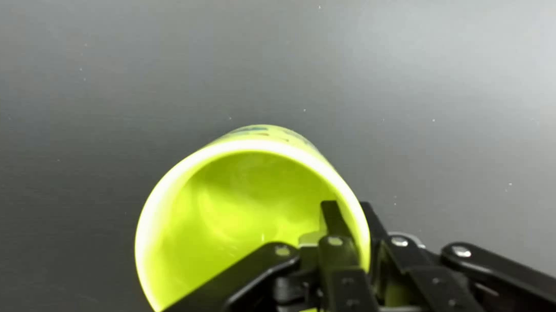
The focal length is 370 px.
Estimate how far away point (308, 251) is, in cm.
13.1
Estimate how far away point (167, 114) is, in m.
0.232
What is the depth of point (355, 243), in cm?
14.0
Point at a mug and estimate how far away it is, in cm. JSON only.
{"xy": [238, 203], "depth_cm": 21.6}
